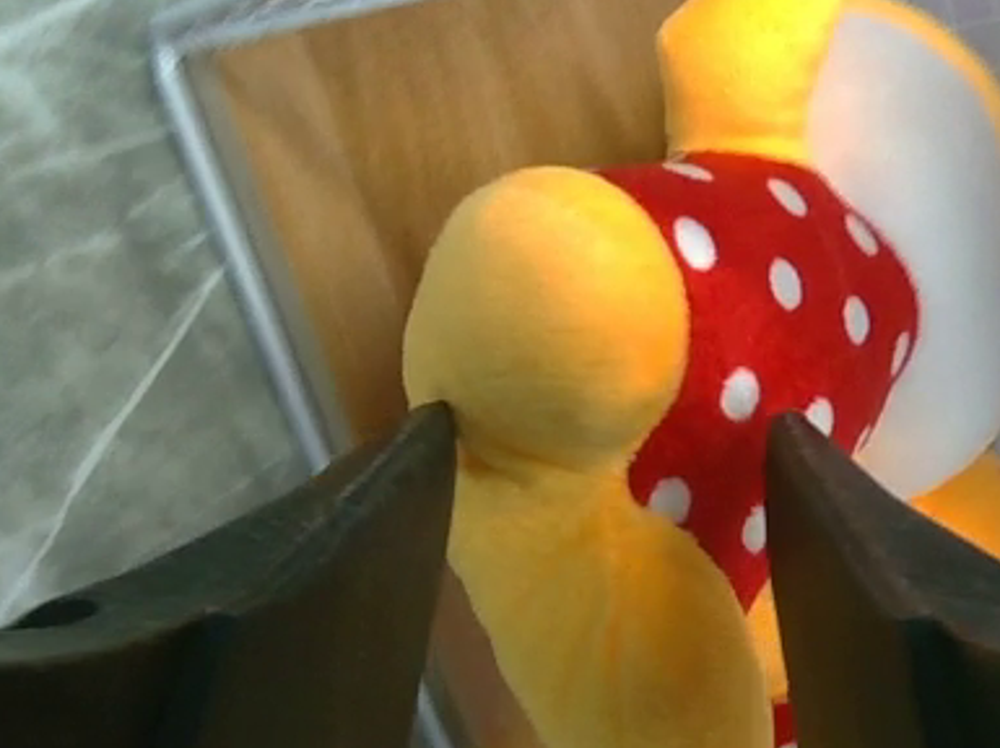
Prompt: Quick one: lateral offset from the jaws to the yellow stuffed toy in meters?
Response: From here, 0.002 m to the right.

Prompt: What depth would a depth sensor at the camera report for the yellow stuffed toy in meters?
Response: It's roughly 0.132 m from the lens.

